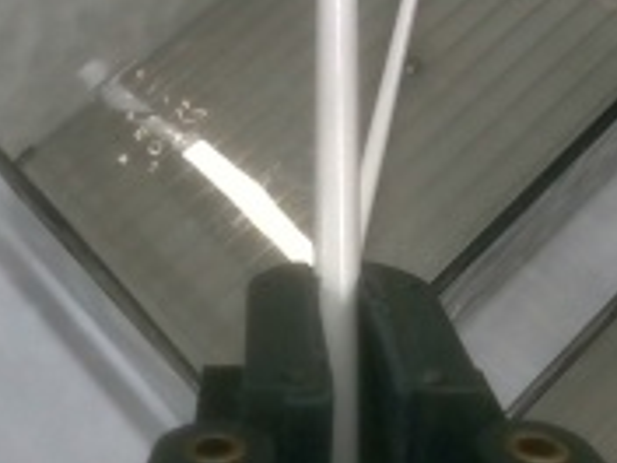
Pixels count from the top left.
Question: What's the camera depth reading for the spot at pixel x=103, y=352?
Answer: 23.6 cm

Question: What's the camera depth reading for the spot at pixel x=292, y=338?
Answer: 7.3 cm

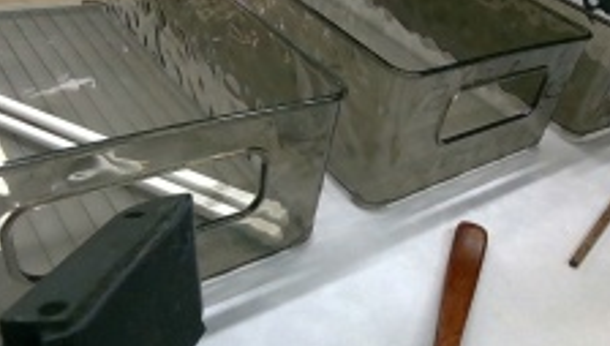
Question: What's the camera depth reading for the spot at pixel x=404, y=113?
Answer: 25.2 cm

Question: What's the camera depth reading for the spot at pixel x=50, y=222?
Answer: 25.0 cm

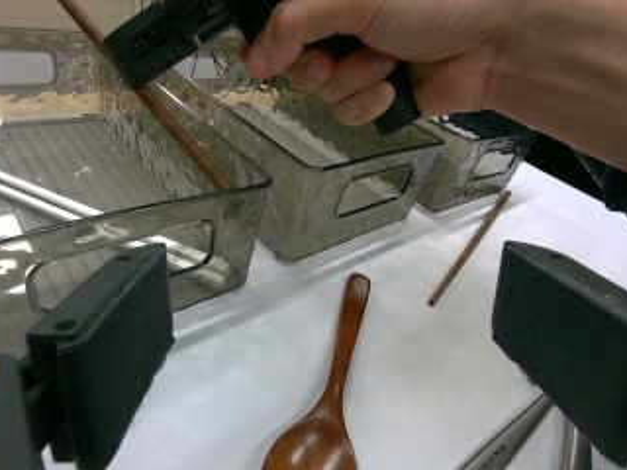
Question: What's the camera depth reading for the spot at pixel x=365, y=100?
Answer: 19.8 cm

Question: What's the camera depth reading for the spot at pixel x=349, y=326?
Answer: 25.0 cm

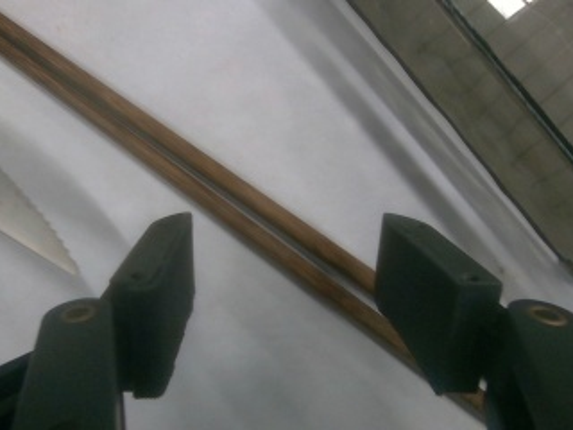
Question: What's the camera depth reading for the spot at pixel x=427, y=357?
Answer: 7.9 cm

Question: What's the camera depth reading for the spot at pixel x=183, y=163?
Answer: 12.5 cm

